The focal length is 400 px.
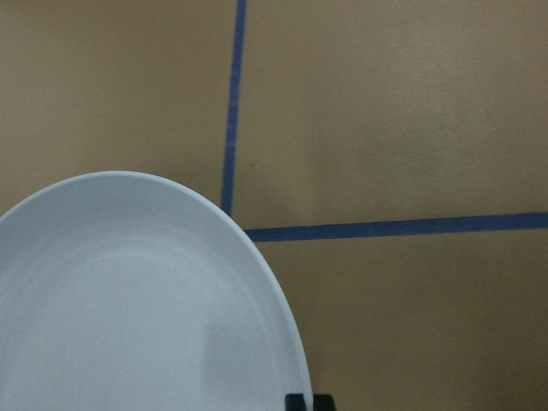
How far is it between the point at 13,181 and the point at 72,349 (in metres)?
0.240

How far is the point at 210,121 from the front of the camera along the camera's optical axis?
33.3 cm

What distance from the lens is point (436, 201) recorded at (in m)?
0.256

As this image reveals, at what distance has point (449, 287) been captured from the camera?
23.8 cm

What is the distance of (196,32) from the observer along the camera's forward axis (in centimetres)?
36.7

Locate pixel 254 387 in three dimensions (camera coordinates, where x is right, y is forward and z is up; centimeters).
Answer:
(-1.0, 19.0, -8.8)

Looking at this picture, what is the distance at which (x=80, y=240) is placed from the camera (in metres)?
0.222

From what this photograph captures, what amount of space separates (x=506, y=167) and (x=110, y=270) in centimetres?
24.7

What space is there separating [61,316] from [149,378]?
0.065 meters

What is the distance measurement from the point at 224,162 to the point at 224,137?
2.2 centimetres

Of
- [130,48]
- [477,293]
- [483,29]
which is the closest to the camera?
[477,293]

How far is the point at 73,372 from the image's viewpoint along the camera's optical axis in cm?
21.7

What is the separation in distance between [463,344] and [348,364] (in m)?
0.067

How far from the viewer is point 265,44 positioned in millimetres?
339

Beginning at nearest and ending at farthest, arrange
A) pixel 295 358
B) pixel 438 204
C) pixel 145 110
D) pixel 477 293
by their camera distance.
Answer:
pixel 295 358
pixel 477 293
pixel 438 204
pixel 145 110

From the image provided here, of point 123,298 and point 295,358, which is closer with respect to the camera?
point 295,358

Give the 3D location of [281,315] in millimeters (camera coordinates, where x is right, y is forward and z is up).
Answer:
(3, 179, -50)

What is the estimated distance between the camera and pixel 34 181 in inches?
14.74

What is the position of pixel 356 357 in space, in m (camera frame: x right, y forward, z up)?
(0.049, 0.240, -0.093)

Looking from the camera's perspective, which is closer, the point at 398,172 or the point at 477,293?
the point at 477,293

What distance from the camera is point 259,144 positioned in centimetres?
31.1

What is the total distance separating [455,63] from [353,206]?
126mm

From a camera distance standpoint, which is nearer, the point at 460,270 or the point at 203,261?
the point at 203,261
